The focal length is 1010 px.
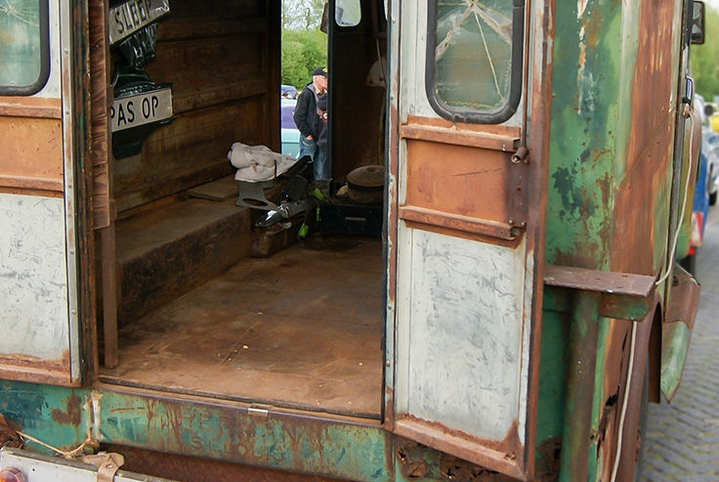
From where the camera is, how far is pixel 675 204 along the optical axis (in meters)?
5.63

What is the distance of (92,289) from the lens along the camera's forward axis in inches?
143

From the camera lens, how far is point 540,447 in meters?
3.17

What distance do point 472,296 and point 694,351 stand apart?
4938 mm

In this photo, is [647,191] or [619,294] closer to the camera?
[619,294]

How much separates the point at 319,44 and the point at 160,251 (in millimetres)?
2791

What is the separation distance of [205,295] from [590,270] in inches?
97.6

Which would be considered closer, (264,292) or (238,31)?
(264,292)

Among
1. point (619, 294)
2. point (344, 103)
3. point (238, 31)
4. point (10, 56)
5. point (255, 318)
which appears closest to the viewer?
point (619, 294)

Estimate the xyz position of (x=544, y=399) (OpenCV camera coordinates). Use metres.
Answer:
(0.58, 0.49, 3.15)

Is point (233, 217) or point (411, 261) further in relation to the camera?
point (233, 217)

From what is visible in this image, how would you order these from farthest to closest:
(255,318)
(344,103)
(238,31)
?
(344,103) → (238,31) → (255,318)

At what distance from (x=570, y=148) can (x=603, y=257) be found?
345 millimetres

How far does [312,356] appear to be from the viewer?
4115 millimetres

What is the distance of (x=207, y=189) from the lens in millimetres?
5775

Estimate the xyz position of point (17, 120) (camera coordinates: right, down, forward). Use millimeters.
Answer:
(-1179, -416, 3495)

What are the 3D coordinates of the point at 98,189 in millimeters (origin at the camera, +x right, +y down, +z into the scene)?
(-944, -190, 3674)

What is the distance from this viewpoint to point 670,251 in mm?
5078

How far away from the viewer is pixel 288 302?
4.93 m

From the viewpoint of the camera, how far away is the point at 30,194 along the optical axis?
3512 millimetres

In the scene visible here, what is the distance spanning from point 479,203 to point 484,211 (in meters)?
0.03

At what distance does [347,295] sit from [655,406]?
7.30 feet

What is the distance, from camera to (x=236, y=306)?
4845 mm
